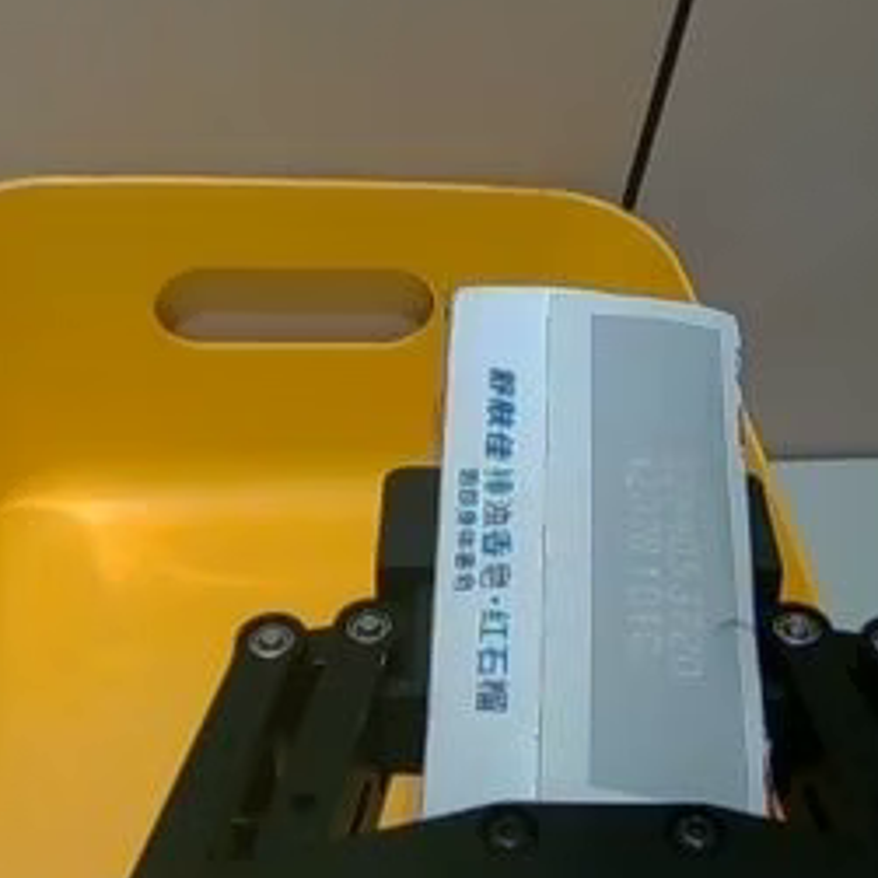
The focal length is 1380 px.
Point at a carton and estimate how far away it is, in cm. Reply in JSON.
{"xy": [589, 421], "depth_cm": 15.0}
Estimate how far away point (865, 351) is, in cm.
46.3
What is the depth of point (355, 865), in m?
0.118
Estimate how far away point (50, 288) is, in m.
0.378
